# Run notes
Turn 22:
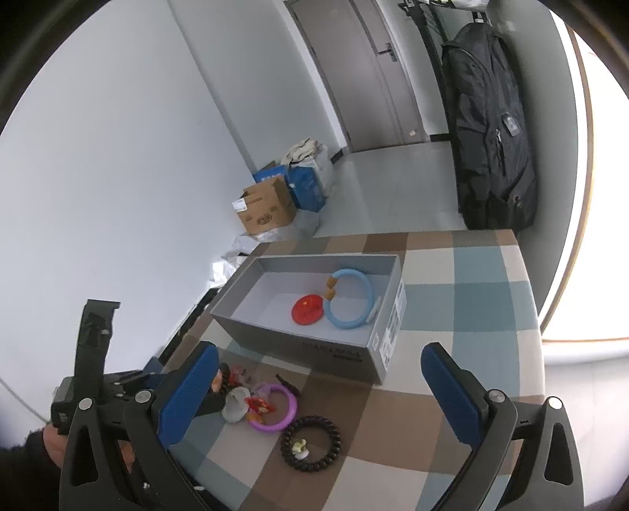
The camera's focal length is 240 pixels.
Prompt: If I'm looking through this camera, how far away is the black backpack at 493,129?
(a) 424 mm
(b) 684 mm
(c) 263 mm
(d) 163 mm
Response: c

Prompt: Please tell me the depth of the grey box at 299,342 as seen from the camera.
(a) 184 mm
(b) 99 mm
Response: a

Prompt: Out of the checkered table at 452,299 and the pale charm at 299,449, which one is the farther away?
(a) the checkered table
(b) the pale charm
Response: a

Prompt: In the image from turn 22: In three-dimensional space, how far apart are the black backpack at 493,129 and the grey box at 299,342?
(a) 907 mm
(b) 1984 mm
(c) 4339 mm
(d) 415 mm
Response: d

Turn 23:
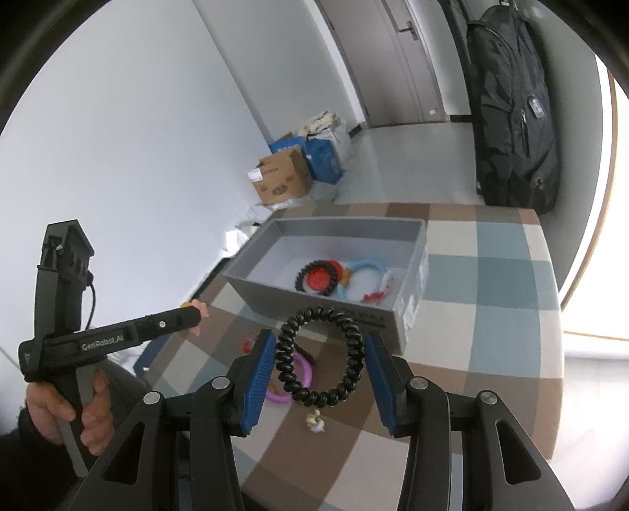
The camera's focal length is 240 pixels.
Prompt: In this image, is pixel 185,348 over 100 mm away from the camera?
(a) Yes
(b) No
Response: a

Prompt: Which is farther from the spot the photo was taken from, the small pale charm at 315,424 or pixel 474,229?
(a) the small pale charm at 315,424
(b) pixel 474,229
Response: b

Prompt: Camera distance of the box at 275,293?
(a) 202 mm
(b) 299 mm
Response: a

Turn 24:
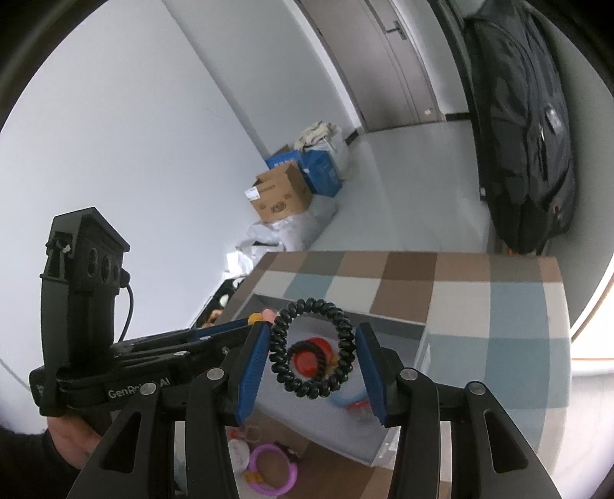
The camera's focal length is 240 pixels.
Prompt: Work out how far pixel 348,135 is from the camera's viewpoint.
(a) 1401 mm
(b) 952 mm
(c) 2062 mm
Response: c

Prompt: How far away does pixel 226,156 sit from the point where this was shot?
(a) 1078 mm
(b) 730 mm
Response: a

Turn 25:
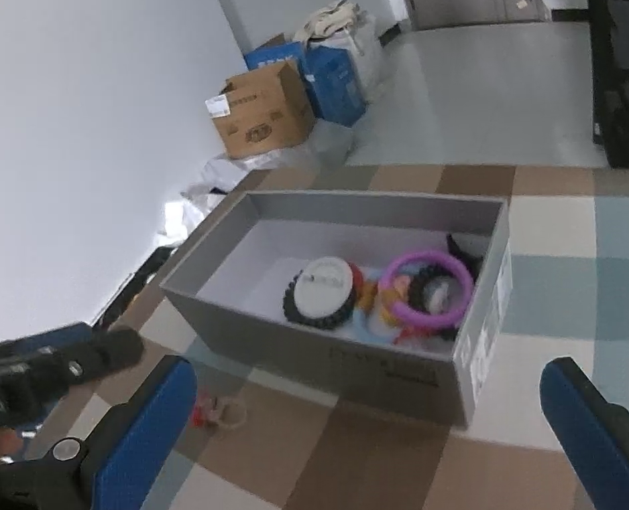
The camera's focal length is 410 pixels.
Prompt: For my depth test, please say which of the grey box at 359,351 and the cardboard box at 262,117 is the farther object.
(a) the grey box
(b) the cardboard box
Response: b

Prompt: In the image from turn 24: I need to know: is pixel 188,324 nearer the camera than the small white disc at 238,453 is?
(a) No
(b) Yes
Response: a

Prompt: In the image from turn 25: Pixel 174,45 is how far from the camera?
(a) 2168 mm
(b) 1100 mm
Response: b

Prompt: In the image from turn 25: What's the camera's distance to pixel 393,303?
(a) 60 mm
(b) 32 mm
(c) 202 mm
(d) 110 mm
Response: c

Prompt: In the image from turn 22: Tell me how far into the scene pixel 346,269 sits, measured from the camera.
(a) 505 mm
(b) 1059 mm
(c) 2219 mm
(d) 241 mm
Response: d

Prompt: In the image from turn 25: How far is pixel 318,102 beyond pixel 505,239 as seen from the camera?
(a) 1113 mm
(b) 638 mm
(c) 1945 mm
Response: a

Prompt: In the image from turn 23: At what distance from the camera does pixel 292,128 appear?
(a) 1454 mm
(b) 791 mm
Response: a

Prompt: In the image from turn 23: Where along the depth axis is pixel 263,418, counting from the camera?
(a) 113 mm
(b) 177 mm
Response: b

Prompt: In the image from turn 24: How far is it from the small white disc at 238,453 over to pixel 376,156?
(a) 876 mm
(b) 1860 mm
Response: b

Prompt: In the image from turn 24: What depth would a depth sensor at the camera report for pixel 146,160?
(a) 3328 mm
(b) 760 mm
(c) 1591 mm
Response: b

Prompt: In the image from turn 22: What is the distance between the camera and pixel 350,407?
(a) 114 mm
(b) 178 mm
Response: b

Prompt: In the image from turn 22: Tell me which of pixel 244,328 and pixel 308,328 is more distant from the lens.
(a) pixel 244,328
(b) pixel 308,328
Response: b

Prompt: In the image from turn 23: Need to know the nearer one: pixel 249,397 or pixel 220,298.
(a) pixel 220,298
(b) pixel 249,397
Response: b

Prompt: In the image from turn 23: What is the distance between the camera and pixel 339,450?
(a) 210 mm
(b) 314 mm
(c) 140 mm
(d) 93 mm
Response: c

